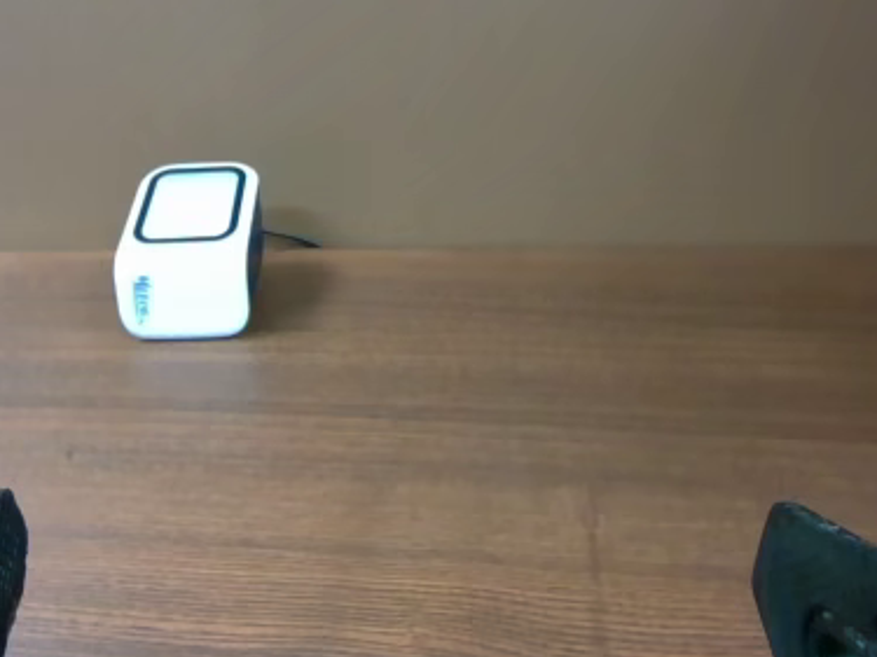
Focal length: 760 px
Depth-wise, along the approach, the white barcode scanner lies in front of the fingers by 38.3 centimetres.
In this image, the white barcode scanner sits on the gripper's left.
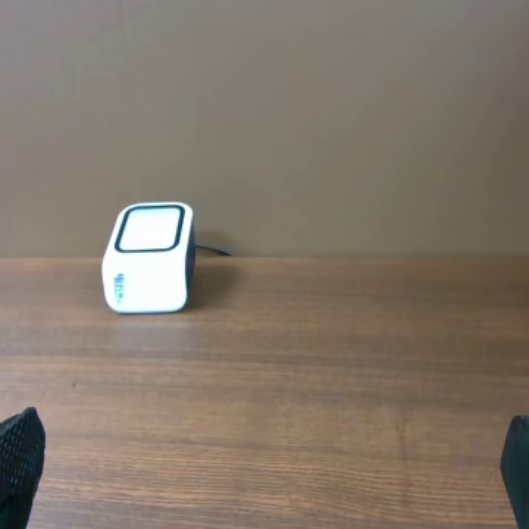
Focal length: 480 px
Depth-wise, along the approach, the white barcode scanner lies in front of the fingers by 38.6 centimetres.
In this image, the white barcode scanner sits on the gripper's left.
